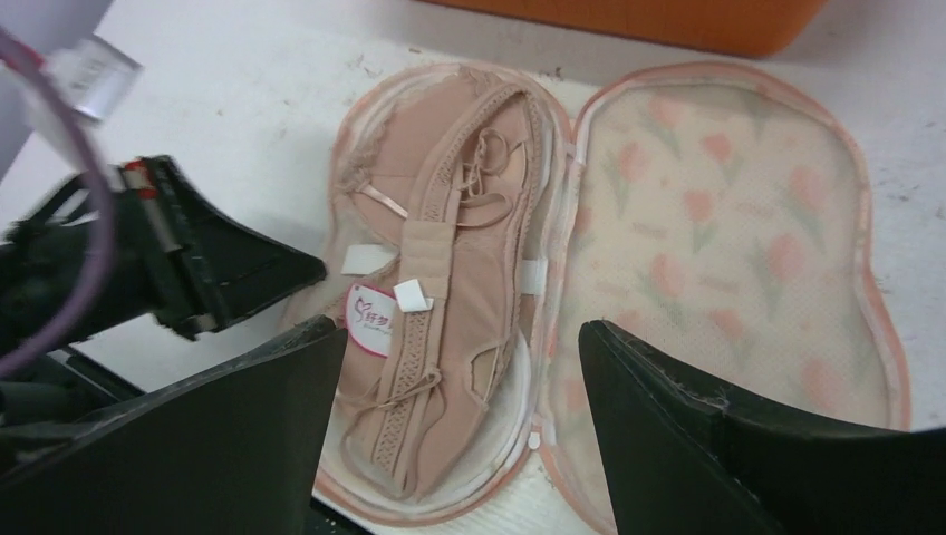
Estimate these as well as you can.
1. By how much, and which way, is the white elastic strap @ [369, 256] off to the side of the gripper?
6.5 centimetres left
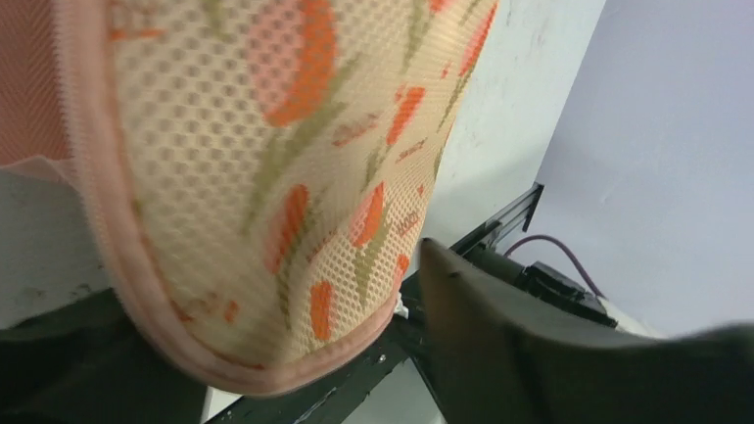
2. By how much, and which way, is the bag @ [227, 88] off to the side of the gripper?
1.4 centimetres left
